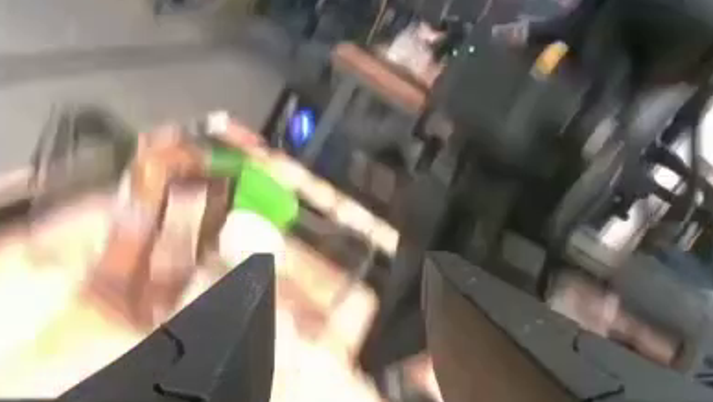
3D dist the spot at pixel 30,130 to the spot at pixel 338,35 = 2.772 meters.
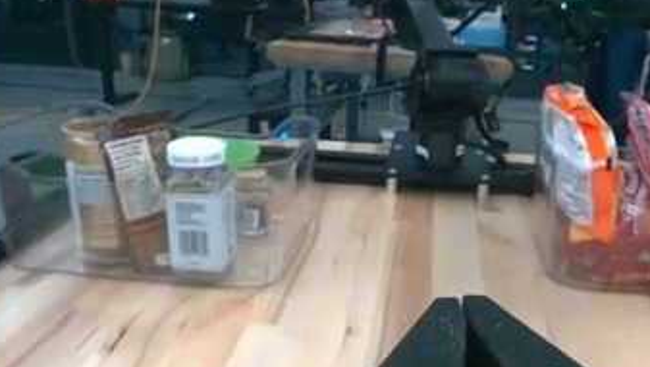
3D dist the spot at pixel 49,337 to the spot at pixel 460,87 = 0.470 meters.
